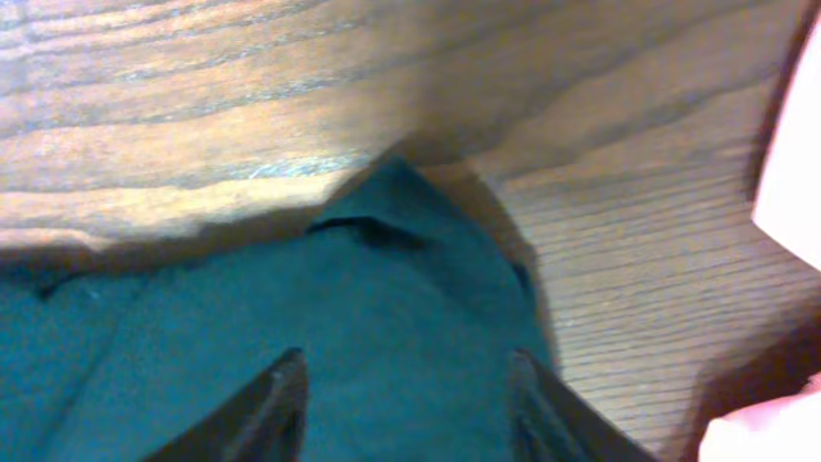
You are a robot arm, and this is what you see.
In the left-right direction, the pink garment at (767, 431) is displaced from the claw by 13 cm to the right.
Along where the gripper points, the separation between its tips and the pink garment at (767, 431) is 3 cm.
Looking through the wrist camera, the vertical separation between the gripper's forward line and the pink garment at (767, 431) is 5 cm down.
